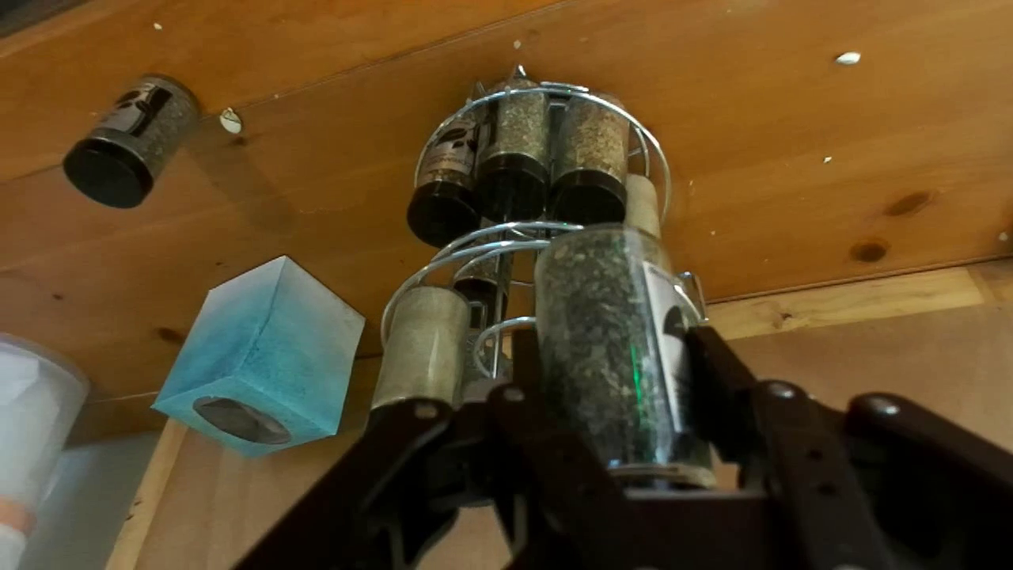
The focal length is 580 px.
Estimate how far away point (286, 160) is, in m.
0.448
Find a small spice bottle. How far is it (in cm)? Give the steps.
Pixel: (592, 145)
Opposite edges: (554, 158), (627, 166)
Apparent size = √((627 − 554)² + (166 − 158)²) = 73 px
Physical size ≈ 4.2 cm
Distance = focal length × physical size ÷ apparent size = 580 × 4.2 ÷ 73 = 33.4 cm
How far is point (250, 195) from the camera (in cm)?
48.0
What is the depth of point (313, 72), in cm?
39.1
